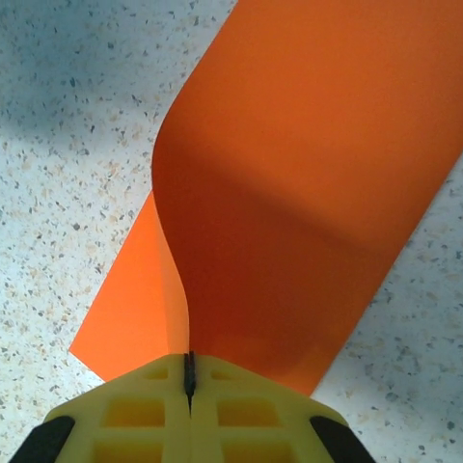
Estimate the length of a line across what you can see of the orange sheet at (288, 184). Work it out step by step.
Actual size ≈ 10.8 cm
Edges: (169, 111), (399, 252)
Size in the image = √((399 − 169)² + (252 − 111)²) = 270 px
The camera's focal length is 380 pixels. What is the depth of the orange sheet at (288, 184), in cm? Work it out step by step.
Depth = focal length × actual size ÷ size in the image = 380 × 10.8 ÷ 270 = 15.2 cm
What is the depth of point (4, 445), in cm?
18.7
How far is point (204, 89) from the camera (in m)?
0.162
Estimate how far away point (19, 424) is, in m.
0.184
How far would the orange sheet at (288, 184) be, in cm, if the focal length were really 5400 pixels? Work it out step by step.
Depth = focal length × actual size ÷ size in the image = 5400 × 10.8 ÷ 270 = 216.0 cm
